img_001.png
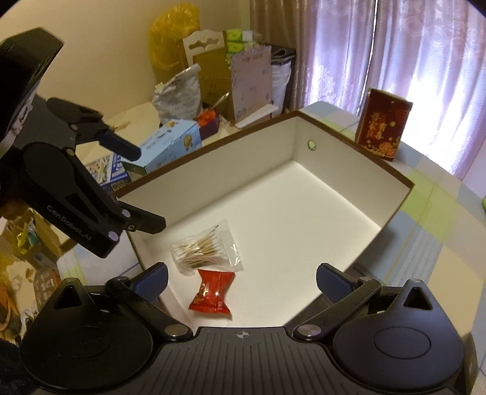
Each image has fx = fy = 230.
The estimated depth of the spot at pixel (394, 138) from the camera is 40.4 centimeters.
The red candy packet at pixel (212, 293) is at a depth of 27.0 centimeters.
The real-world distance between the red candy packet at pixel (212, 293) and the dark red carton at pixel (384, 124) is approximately 46.3 centimeters.
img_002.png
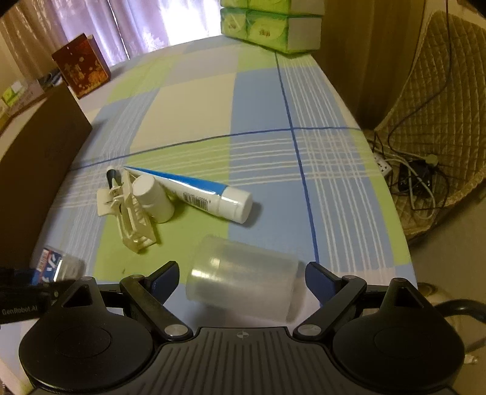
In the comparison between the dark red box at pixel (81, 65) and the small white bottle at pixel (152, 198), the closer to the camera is the small white bottle.
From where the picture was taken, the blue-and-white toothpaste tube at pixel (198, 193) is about 19.9 centimeters away.
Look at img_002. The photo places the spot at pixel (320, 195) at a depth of 21.5 centimeters.
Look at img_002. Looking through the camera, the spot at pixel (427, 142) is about 49.2 centimeters away.
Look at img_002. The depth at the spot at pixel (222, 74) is 35.9 centimeters.
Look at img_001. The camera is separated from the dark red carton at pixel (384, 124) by 39.2 centimeters.
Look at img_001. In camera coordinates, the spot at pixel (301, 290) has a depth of 29.3 centimeters.
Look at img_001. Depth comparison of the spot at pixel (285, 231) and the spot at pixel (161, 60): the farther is the spot at pixel (161, 60).
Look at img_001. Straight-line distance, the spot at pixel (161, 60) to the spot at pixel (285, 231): 137.1 centimeters.
